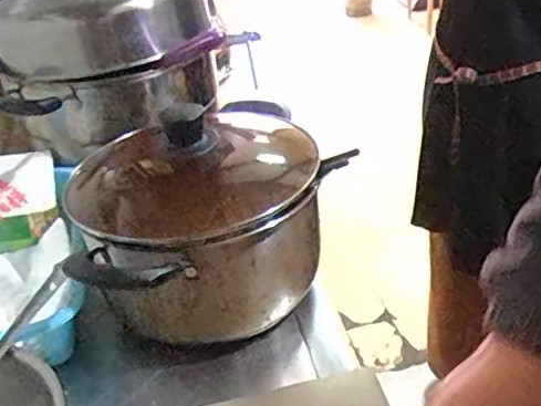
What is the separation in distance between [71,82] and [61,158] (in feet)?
0.40

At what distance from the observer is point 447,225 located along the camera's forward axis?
3.527 ft

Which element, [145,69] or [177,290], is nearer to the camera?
[177,290]

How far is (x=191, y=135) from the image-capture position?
621mm

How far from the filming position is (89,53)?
2.432ft

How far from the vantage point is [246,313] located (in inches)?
23.89

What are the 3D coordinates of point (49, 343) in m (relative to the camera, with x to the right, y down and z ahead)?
(-0.215, 0.137, 0.638)

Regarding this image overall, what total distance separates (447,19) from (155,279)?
754mm

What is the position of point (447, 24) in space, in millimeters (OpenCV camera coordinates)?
(296, -299, 1059)

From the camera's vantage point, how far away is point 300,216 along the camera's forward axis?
1.970 ft

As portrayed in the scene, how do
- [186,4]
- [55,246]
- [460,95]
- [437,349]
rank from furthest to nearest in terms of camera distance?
[437,349] > [460,95] > [186,4] > [55,246]

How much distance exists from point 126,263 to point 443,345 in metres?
1.09

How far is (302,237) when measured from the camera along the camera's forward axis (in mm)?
622

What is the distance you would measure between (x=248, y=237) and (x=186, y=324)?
11.4 cm

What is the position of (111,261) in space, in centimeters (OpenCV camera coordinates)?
(-14.5, 5.4, 59.6)

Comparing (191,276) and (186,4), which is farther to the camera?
(186,4)

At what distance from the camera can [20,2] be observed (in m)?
0.78

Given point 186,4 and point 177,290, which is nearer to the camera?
point 177,290

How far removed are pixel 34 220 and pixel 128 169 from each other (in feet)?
0.54

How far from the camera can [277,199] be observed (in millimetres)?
571

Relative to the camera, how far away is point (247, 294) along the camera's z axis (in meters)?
0.60

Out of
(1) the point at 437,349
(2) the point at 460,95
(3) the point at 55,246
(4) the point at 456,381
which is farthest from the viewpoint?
(1) the point at 437,349

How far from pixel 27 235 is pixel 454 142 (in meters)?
0.66
